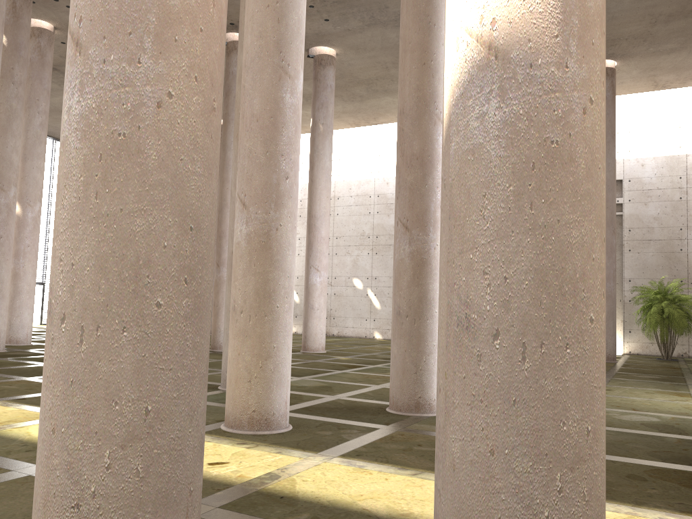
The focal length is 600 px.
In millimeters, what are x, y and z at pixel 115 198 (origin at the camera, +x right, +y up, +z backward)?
(-1062, 282, -2767)

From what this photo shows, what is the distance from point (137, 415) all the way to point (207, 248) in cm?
87

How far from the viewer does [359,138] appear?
31516mm

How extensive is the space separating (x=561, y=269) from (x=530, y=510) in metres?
1.04

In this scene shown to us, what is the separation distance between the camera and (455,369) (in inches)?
110

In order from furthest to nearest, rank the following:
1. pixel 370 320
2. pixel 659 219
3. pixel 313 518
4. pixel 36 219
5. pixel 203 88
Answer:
pixel 370 320
pixel 659 219
pixel 36 219
pixel 313 518
pixel 203 88

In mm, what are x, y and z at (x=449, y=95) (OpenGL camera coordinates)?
(518, 818, -2993)

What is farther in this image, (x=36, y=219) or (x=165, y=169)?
(x=36, y=219)

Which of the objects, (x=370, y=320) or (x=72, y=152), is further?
(x=370, y=320)

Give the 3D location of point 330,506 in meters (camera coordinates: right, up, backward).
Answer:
(-0.12, -1.91, -4.63)

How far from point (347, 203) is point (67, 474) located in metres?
29.1

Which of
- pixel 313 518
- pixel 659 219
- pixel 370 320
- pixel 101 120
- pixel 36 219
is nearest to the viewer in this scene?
pixel 101 120

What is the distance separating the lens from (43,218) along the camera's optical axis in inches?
1306

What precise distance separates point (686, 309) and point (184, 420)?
2307 cm

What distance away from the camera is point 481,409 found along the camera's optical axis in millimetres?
2663

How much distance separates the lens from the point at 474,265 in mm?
2749

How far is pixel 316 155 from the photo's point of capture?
2056cm

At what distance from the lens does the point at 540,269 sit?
2.62 m

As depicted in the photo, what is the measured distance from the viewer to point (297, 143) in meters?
7.66

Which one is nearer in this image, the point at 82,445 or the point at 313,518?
the point at 82,445

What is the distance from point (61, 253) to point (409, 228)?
6608 mm

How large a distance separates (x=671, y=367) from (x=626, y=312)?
607 centimetres

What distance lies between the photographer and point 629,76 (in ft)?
73.5
